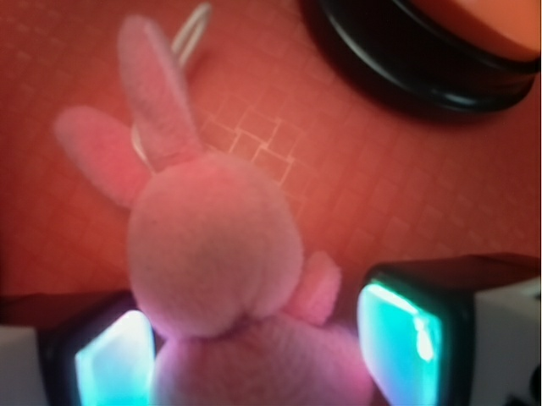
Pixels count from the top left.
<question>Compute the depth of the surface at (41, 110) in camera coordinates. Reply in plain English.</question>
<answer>Depth: 73 millimeters.</answer>
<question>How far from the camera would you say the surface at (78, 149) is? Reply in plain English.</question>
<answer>About 68 millimeters.</answer>
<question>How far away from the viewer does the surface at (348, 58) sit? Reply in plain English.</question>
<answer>About 83 millimeters.</answer>
